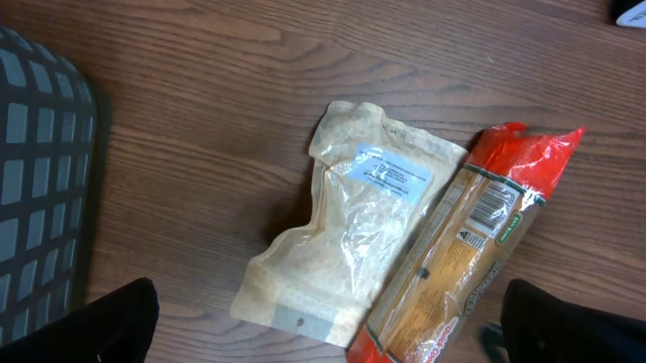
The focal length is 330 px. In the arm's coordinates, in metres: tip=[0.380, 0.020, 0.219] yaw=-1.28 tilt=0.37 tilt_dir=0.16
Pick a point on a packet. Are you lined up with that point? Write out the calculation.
Packet: at (387, 165)
Spot straight below the gripper: (312, 199)
Error right in the image ≈ 0.064 m
Error up in the image ≈ 0.032 m
Image right, in the arm's axes = (cos(yaw), sin(yaw)) = (cos(-1.28), sin(-1.28)) = (0.287, -0.958)
Image up, in the arm's axes = (-sin(yaw), cos(yaw)) = (0.958, 0.287)
Move = error right × image right + error up × image up = 0.064 × (0.287, -0.958) + 0.032 × (0.958, 0.287) = (0.049, -0.052) m
New position = tip + move = (0.380, 0.020) + (0.049, -0.052) = (0.429, -0.032) m
Distance to move = √(0.049² + (-0.052)²) = 0.071 m
Lined up (within 0.02 m)? 0.071 ≥ 0.02, so no
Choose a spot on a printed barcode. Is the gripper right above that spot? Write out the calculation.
Printed barcode: at (492, 210)
Spot straight below the gripper: (312, 199)
Error right in the image ≈ 0.147 m
Error up in the image ≈ -0.003 m
Image right, in the arm's axes = (cos(yaw), sin(yaw)) = (cos(-1.28), sin(-1.28)) = (0.287, -0.958)
Image up, in the arm's axes = (-sin(yaw), cos(yaw)) = (0.958, 0.287)
Move = error right × image right + error up × image up = 0.147 × (0.287, -0.958) + (-0.003) × (0.958, 0.287) = (0.039, -0.142) m
New position = tip + move = (0.380, 0.020) + (0.039, -0.142) = (0.419, -0.122) m
Distance to move = √(0.039² + (-0.142)²) = 0.147 m
Lined up (within 0.02 m)? 0.147 ≥ 0.02, so no
